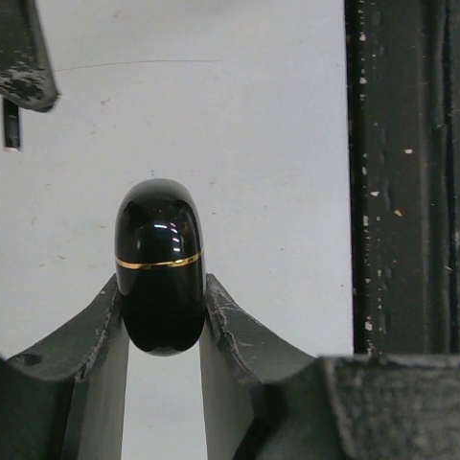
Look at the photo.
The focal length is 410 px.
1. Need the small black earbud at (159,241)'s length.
4.6 cm.
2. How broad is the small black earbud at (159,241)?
2.2 cm.
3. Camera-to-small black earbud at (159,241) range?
9.7 cm.
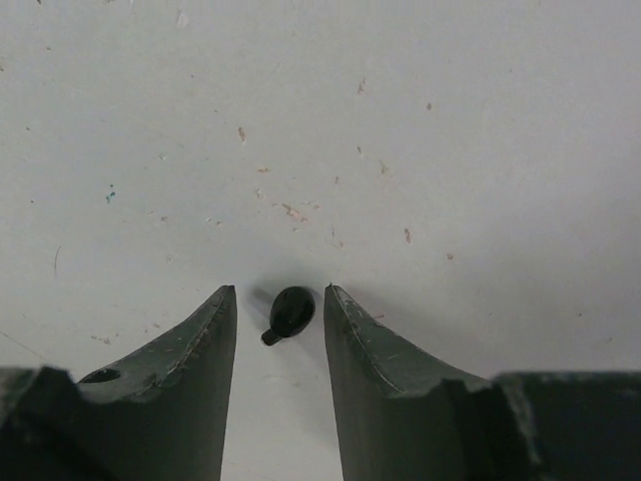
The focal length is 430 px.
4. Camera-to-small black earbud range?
15.2 cm.
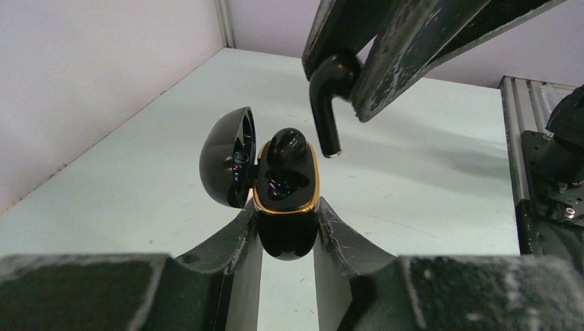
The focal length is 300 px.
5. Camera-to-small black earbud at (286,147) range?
10.8 cm.
